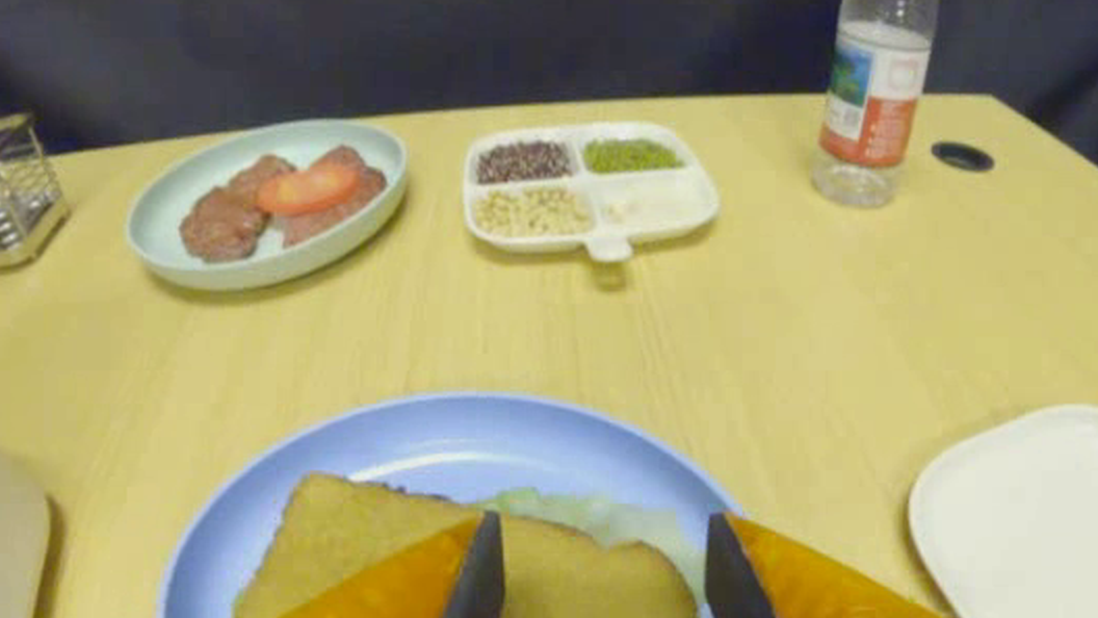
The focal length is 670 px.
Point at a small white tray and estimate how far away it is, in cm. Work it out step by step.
Location: (660, 202)
Edges: (461, 199), (715, 185)
Size in the image = sqrt((715 - 461)^2 + (199 - 185)^2) = 254 px
Physical size: about 16.8 cm
Depth = focal length * physical size / size in the image = 670 * 16.8 / 254 = 44.3 cm
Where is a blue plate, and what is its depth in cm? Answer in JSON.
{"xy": [466, 446], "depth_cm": 25.1}
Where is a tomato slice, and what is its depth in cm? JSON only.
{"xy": [300, 192], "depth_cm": 41.4}
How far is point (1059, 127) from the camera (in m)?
0.84
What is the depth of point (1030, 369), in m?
0.30
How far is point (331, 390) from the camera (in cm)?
29.1
